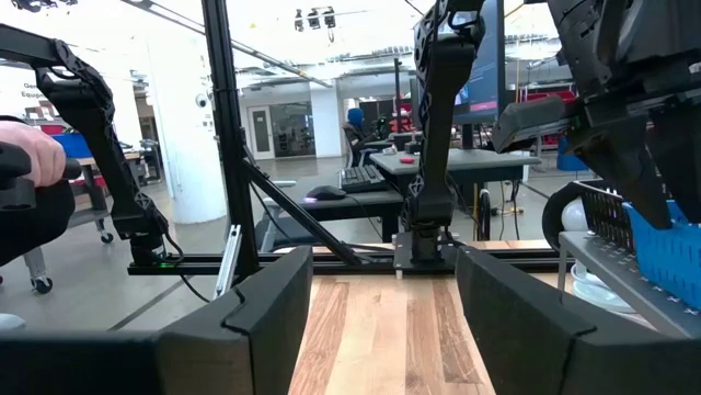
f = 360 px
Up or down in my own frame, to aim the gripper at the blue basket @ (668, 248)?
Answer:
Down
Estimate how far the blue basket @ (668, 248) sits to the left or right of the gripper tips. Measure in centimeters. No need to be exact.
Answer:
Right: 19 centimeters
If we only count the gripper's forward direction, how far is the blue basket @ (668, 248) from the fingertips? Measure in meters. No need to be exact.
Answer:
0.10 meters
